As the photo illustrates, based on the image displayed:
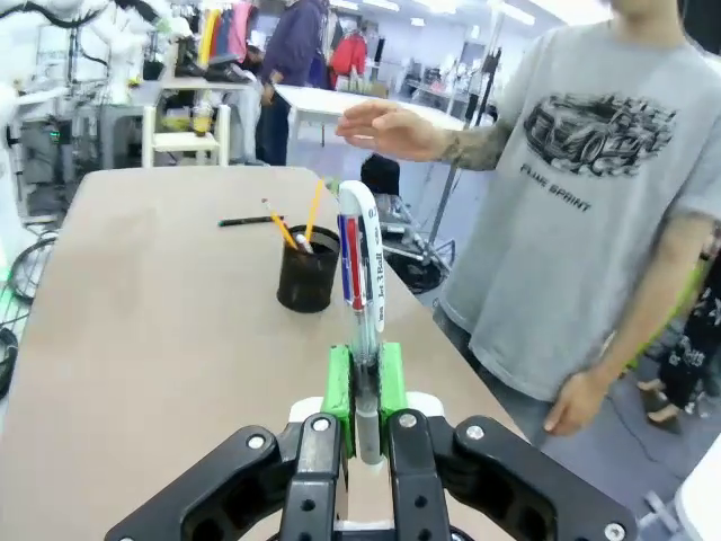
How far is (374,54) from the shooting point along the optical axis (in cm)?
532.8

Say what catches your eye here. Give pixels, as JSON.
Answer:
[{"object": "white pen", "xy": [361, 254]}]

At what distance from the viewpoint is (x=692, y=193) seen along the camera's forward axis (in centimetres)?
38.6

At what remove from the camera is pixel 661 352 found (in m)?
1.879

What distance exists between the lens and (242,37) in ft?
10.790

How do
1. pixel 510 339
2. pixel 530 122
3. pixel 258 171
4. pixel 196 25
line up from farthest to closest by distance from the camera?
pixel 196 25 → pixel 258 171 → pixel 510 339 → pixel 530 122

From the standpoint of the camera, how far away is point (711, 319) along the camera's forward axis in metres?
1.559

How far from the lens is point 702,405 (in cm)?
181.1

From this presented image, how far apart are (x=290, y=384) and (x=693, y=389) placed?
220.3 centimetres

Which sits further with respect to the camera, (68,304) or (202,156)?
(202,156)

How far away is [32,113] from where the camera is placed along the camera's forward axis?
199.2cm

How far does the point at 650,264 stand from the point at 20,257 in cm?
116.9

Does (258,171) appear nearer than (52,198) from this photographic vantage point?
Yes

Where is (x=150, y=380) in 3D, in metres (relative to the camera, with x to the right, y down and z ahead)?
(-0.239, 0.115, 0.413)

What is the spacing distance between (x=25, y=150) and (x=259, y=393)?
3.020m

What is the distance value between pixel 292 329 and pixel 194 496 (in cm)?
46.7

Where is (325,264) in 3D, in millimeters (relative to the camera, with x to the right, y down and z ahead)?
(-49, -20, 553)

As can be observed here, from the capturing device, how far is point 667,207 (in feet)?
1.375
